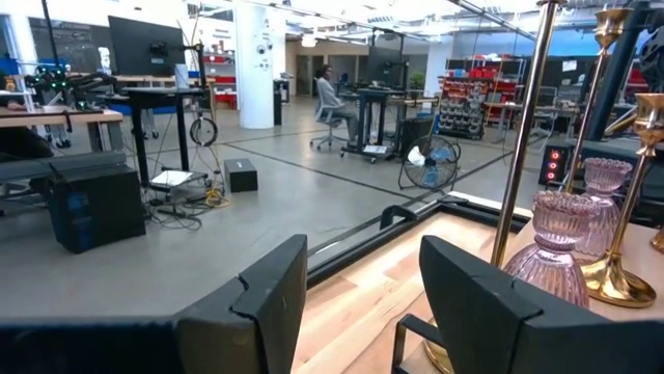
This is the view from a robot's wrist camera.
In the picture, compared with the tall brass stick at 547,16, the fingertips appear lower.
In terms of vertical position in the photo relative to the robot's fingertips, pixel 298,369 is further down.
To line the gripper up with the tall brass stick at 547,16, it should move 79 mm right and 76 mm up.
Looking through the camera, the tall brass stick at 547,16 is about 139 mm away.
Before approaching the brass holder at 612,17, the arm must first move 271 mm right and 105 mm up.
